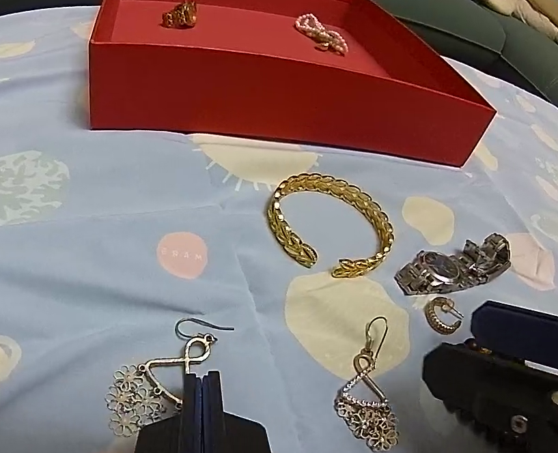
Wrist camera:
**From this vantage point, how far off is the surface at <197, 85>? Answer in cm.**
19.4

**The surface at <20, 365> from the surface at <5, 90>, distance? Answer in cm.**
17.8

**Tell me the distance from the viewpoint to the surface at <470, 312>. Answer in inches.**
7.3

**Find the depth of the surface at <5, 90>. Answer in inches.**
8.1

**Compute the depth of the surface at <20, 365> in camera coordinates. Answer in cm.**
10.9

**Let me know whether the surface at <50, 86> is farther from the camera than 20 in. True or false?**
False

